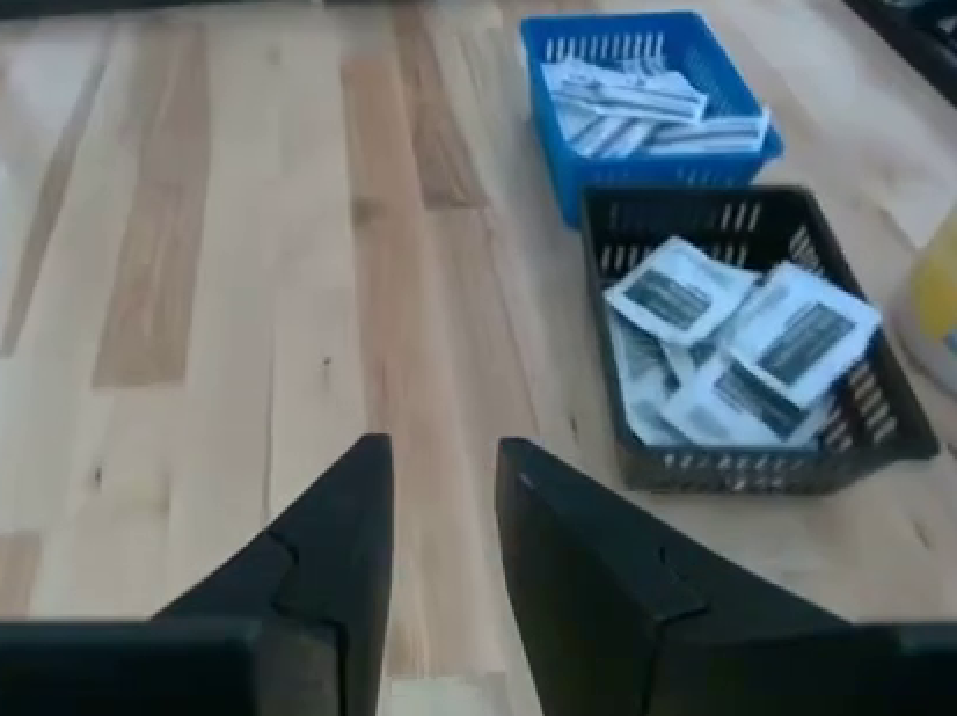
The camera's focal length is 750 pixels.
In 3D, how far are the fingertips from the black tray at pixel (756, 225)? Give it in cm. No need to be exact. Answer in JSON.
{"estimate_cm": 32}
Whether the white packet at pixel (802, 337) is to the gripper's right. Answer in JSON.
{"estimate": true}
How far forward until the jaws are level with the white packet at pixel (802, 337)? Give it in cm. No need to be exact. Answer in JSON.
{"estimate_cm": 20}
